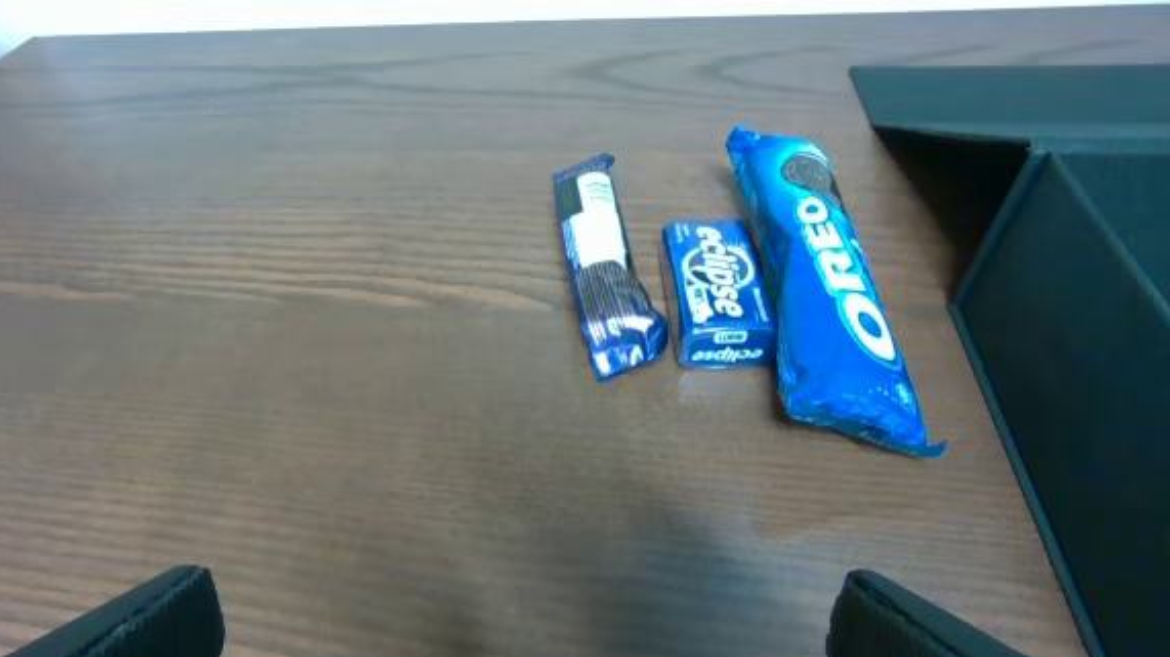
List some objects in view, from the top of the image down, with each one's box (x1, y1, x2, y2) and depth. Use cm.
dark blue snack bar: [727, 127, 945, 456], 23.5 cm
dark blue snack bar: [553, 154, 668, 381], 27.6 cm
blue Eclipse gum pack: [664, 221, 777, 368], 27.7 cm

